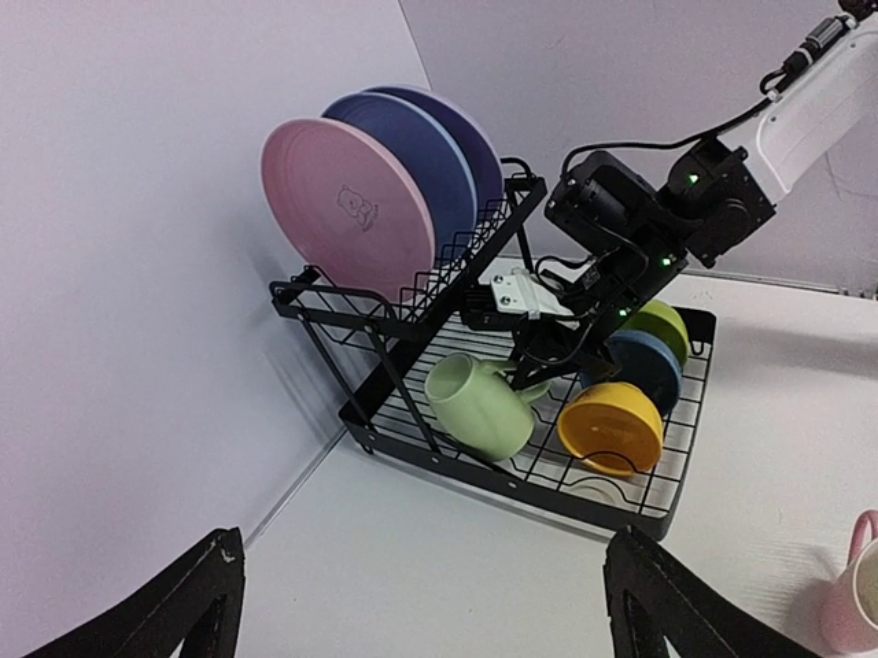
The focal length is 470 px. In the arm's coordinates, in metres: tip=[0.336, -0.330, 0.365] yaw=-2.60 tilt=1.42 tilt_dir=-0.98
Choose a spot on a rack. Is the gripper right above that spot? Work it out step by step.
Rack: at (412, 453)
Going straight down, the gripper lands: below the image
Error right in the image ≈ -0.115 m
Error up in the image ≈ 0.293 m
Image right, in the arm's axes = (cos(yaw), sin(yaw)) = (cos(-2.60), sin(-2.60)) = (-0.857, -0.516)
Image up, in the arm's axes = (-sin(yaw), cos(yaw)) = (0.516, -0.857)
Move = error right × image right + error up × image up = -0.115 × (-0.857, -0.516) + 0.293 × (0.516, -0.857) = (0.250, -0.192) m
Target = tip + move = (0.336, -0.330) + (0.250, -0.192) = (0.586, -0.522) m
Distance to move = √(0.250² + (-0.192)²) = 0.315 m
Lined up (within 0.02 m)? 0.315 ≥ 0.02, so no
